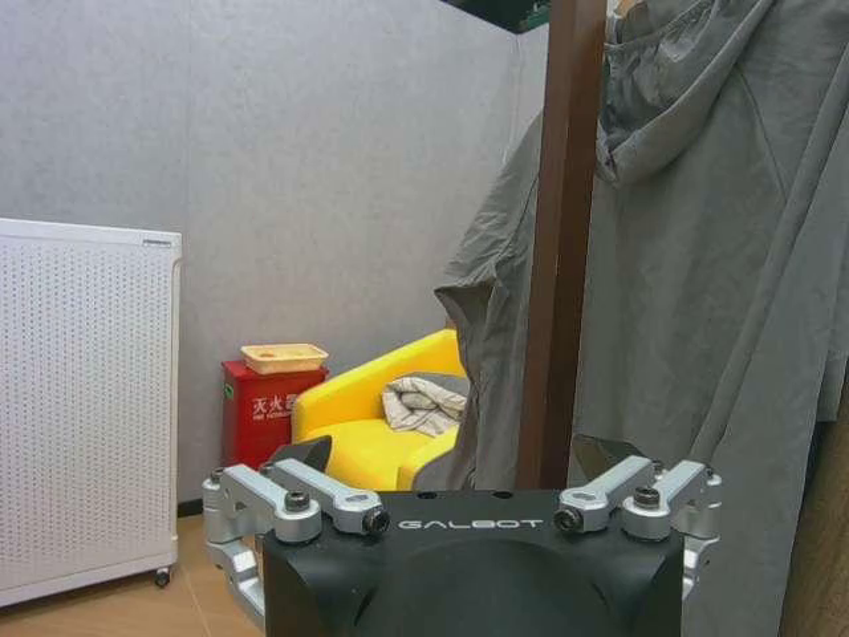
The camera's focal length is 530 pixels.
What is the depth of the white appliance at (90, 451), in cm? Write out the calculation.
Real span ~ 103.8 cm
Opposite edges: (90, 227), (90, 583)
Span in pixels = 583 - 227 = 356 px
Depth = focal length * real span / span in pixels = 530 * 103.8 / 356 = 154.5 cm
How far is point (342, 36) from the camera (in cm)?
203.8
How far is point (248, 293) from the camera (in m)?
1.967
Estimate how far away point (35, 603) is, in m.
1.506
